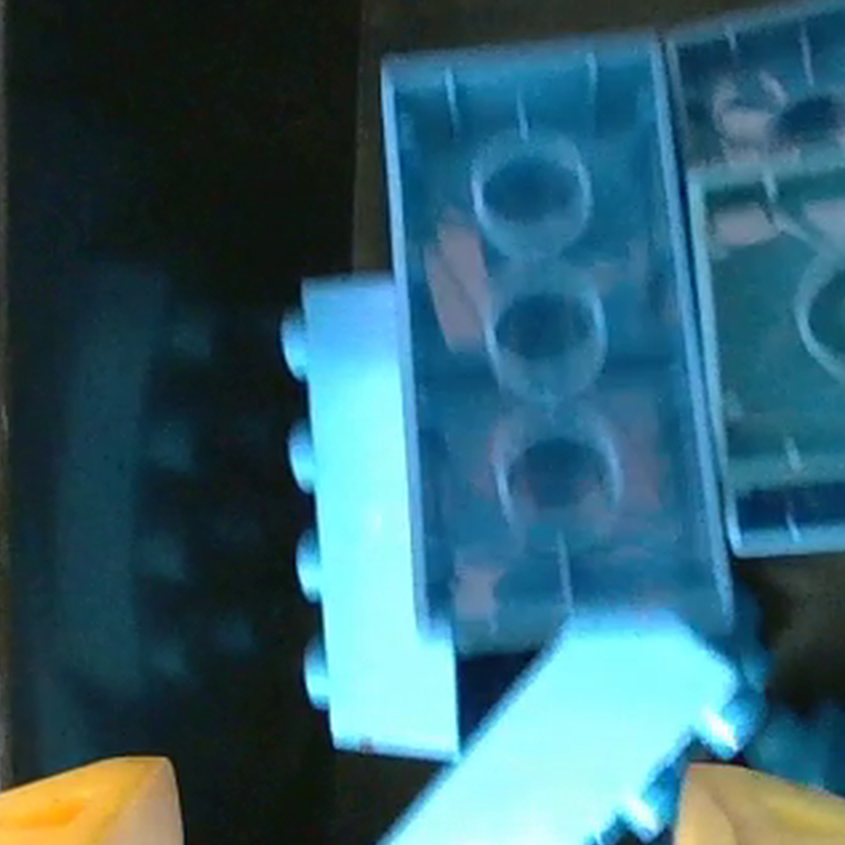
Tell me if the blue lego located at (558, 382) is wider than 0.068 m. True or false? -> false
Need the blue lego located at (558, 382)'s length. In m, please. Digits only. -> 0.067
